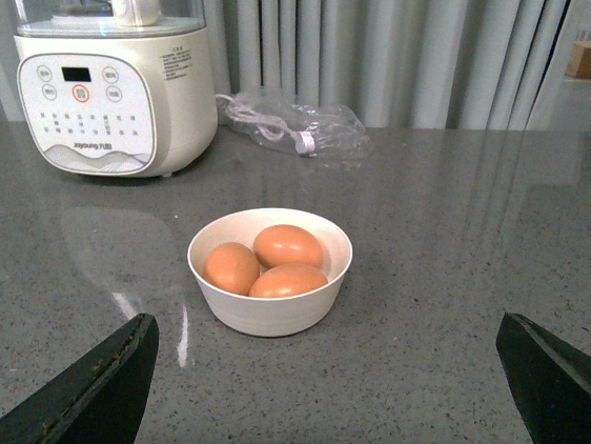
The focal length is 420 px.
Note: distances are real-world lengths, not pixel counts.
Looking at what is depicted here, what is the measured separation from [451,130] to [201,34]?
437 mm

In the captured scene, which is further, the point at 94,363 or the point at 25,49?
the point at 25,49

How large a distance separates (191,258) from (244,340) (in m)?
0.068

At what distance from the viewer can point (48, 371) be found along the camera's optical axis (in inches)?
10.13

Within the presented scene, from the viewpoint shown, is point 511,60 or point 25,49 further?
point 511,60

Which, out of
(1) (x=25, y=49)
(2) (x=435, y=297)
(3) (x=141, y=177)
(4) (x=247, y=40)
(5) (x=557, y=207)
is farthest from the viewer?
(4) (x=247, y=40)

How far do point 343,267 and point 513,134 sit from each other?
54.0 cm

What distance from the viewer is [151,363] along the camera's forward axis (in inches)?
3.91

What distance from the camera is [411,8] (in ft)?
2.122

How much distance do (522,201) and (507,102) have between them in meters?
0.299

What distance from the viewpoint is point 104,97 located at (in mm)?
434

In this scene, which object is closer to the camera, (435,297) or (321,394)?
(321,394)

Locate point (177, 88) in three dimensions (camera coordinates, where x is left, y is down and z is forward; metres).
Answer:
(0.131, -0.147, 0.461)

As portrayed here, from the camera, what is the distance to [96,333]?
0.288 metres

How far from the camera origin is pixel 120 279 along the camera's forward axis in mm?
343

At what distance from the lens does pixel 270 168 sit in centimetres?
55.5

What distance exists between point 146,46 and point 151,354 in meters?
0.405

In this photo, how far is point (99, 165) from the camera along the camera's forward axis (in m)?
0.472

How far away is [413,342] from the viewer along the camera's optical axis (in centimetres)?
28.6

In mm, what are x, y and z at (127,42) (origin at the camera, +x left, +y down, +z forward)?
(168, -180, 417)

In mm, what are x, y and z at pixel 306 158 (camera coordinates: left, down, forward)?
(-15, -89, 591)

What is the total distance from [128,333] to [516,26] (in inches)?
29.27

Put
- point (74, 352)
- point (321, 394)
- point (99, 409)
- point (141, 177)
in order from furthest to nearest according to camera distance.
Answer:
point (141, 177) → point (74, 352) → point (321, 394) → point (99, 409)
